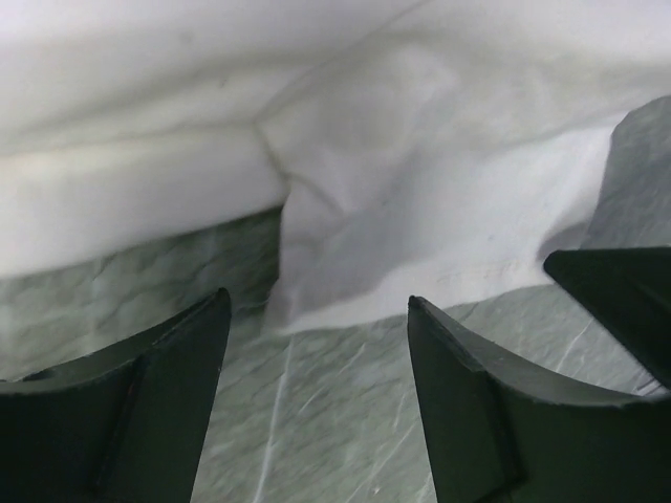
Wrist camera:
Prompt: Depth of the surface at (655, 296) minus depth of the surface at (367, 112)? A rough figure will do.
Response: Depth difference is 0.04 metres.

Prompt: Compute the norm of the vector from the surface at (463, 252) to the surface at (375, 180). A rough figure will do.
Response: Roughly 0.08 metres in a straight line.

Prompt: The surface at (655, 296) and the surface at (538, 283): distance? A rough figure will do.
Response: Approximately 0.06 metres.

